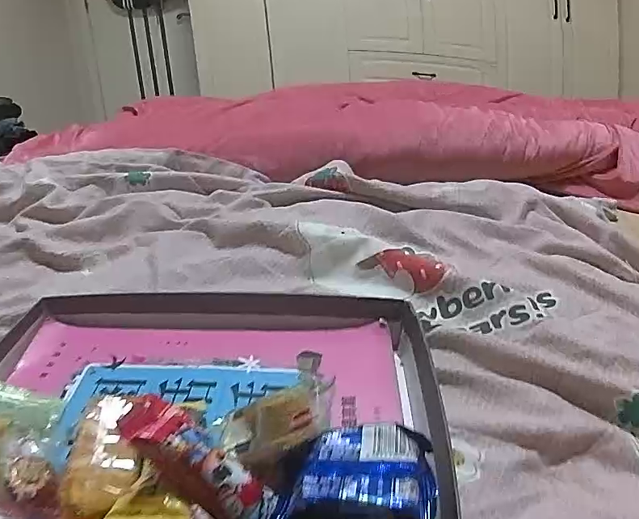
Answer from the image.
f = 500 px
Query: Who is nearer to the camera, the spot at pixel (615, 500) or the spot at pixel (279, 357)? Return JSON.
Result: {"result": "spot at pixel (615, 500)"}
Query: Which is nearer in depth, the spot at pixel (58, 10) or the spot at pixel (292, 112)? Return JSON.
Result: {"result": "spot at pixel (292, 112)"}
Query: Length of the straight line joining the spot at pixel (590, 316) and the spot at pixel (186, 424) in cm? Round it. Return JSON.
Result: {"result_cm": 35}
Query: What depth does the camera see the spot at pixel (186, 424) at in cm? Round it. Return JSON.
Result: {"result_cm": 20}
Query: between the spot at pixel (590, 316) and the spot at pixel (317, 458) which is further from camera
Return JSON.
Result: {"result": "spot at pixel (590, 316)"}
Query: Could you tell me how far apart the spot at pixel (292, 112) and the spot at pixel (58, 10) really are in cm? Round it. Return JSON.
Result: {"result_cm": 291}
